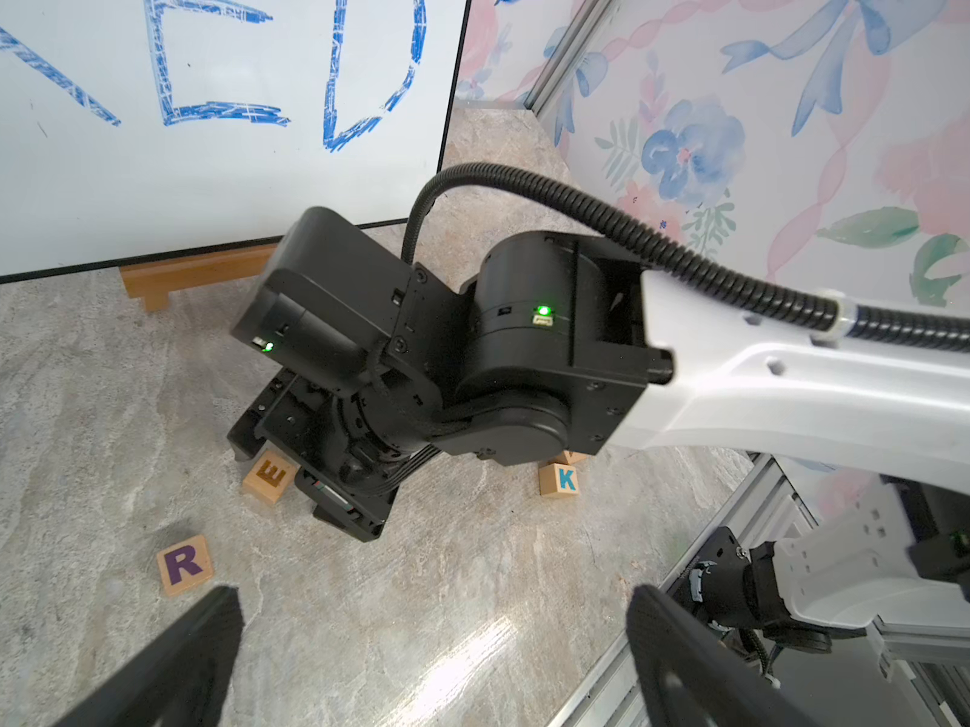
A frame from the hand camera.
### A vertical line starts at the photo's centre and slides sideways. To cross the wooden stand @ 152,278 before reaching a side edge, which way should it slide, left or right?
left

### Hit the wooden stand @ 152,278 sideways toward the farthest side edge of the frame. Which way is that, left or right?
right

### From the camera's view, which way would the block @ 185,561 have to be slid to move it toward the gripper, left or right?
right

